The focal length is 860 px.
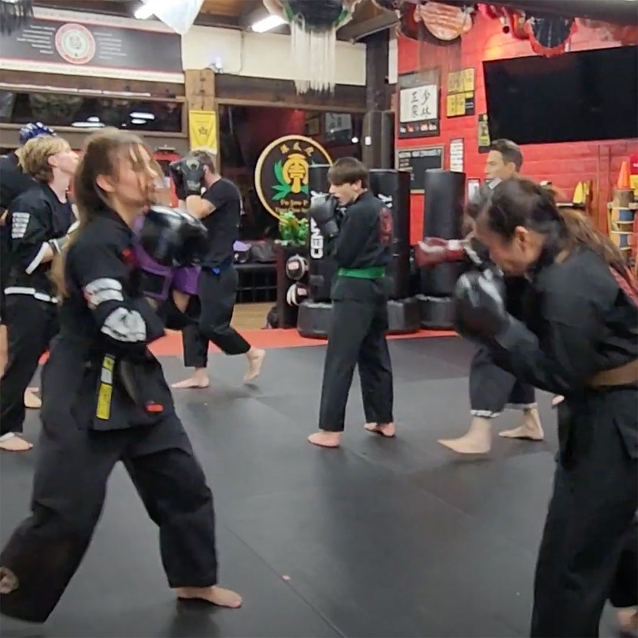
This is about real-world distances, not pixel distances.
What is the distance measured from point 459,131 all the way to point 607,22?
4.95 m

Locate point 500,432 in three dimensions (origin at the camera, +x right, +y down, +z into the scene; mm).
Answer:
(826, 517, 3902)

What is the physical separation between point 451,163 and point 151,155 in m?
6.45

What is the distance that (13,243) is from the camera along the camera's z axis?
3.45m

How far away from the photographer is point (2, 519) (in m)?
2.78

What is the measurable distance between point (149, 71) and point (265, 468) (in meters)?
6.84

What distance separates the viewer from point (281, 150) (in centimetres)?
997

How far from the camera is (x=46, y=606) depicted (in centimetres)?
201

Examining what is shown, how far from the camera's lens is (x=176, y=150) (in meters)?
9.44

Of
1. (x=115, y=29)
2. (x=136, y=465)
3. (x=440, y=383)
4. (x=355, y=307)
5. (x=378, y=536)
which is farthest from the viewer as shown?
(x=115, y=29)

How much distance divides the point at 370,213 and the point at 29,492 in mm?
1676

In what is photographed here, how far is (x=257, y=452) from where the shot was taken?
3.58 m

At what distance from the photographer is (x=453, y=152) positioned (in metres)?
8.13

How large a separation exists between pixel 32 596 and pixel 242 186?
8.69 m

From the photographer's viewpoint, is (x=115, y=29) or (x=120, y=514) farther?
(x=115, y=29)

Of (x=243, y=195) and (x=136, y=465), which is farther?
(x=243, y=195)

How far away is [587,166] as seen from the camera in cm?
674

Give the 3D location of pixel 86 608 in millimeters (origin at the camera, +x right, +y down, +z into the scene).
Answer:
(-592, 738, 2188)

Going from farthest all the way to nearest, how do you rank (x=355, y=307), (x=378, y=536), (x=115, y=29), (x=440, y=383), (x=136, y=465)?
(x=115, y=29), (x=440, y=383), (x=355, y=307), (x=378, y=536), (x=136, y=465)

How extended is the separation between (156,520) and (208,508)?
135 mm

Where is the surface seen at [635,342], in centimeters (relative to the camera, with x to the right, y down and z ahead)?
(62, 5, 167)

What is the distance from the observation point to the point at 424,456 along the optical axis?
353cm

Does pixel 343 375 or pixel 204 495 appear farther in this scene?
pixel 343 375
